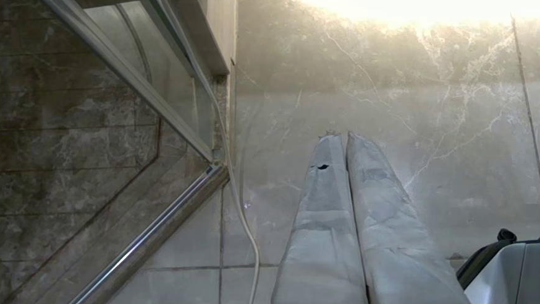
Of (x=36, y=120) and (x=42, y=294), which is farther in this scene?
(x=36, y=120)

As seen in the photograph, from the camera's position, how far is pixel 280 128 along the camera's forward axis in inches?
31.08

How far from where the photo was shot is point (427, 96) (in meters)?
0.775

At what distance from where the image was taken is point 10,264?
0.752 meters

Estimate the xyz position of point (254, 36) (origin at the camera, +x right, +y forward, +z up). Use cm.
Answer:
(-3.0, 85.4, 23.6)

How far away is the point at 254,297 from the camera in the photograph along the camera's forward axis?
2.293ft

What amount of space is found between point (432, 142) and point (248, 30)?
44.0cm

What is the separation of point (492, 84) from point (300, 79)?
15.00 inches

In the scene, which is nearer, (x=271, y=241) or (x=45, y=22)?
(x=271, y=241)

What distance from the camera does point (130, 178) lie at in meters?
0.769

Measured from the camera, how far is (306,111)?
79.4cm

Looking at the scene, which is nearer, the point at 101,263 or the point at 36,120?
the point at 101,263

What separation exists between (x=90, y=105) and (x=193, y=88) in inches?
11.53

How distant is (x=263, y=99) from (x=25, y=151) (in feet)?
1.508

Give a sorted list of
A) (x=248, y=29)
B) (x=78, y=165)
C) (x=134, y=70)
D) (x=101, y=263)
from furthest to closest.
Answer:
(x=248, y=29) > (x=78, y=165) > (x=101, y=263) > (x=134, y=70)

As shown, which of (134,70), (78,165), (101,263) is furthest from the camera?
(78,165)

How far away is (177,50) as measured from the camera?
574mm

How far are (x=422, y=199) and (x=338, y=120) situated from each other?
217mm

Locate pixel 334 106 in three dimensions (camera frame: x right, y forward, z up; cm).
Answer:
(12.8, 79.0, 8.7)

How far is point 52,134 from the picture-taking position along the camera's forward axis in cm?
81.5

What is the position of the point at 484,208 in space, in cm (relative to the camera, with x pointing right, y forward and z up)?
(39.2, 70.0, -10.4)

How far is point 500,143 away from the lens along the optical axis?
73.1cm

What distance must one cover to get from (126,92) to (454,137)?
2.025 feet
